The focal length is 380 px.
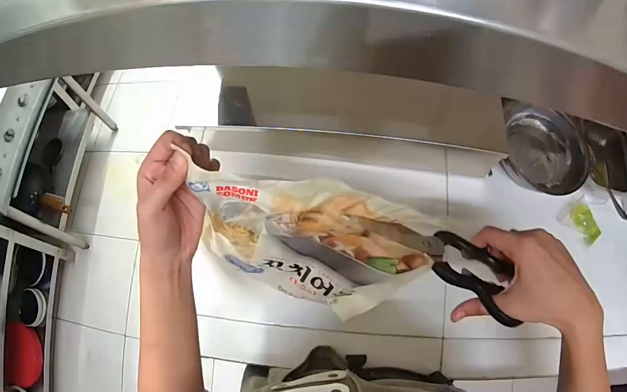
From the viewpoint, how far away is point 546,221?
0.531 m

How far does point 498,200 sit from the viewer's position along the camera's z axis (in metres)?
0.542

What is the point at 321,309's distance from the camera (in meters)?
0.488

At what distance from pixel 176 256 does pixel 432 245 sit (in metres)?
0.231

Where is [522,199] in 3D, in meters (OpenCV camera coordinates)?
(0.333, 0.000, 0.539)

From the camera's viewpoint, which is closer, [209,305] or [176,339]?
[176,339]

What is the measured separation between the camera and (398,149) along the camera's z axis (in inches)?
23.51

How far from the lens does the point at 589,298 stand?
260mm

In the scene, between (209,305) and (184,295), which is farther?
(209,305)

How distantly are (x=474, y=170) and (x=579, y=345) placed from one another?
1.160ft

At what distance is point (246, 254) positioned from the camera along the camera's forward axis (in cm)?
41.6

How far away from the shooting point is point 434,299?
19.52 inches

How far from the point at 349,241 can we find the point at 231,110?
42.7 cm

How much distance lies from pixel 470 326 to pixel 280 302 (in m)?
0.276

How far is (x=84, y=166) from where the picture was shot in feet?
5.201

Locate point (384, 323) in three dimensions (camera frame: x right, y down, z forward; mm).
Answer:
(94, 171, 481)

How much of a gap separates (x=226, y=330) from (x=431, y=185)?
367mm

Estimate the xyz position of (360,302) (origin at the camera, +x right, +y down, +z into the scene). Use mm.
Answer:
(55, 126, 433)

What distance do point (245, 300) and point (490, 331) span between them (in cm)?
35.9

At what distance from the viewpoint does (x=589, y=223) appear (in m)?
0.523
